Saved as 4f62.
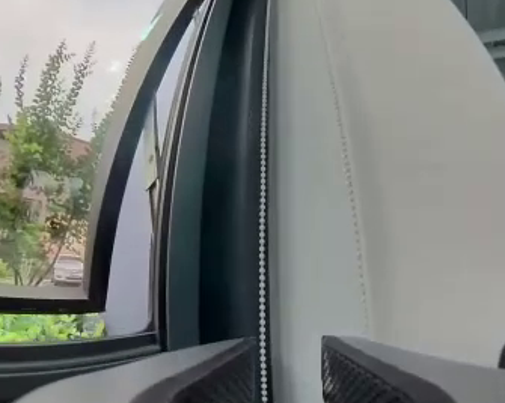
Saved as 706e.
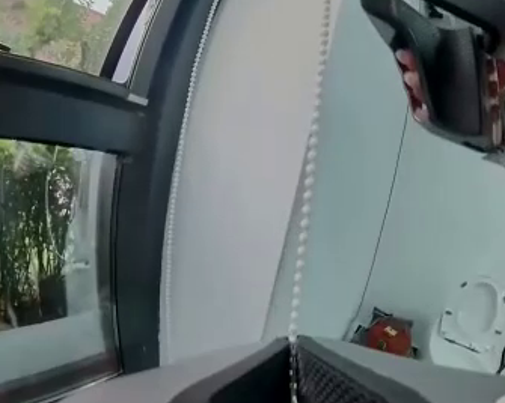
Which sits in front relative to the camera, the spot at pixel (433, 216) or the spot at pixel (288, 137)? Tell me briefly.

Looks like the spot at pixel (288, 137).

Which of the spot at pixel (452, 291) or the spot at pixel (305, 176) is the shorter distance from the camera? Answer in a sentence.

I'd say the spot at pixel (305, 176).

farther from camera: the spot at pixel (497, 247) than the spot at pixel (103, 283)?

yes

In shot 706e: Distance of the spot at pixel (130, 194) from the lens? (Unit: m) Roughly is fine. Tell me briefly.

Approximately 0.39 m.

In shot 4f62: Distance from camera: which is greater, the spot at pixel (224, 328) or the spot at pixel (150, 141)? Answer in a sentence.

The spot at pixel (150, 141) is more distant.

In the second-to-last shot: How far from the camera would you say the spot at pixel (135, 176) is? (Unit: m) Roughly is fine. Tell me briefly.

0.32 m from the camera.

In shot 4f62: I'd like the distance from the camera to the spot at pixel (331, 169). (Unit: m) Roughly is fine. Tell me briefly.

0.19 m, roughly.

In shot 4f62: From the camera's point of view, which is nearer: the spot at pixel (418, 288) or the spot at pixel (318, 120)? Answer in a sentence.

The spot at pixel (418, 288) is closer to the camera.

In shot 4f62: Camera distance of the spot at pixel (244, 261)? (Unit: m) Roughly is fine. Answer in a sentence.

It's roughly 0.18 m from the lens.

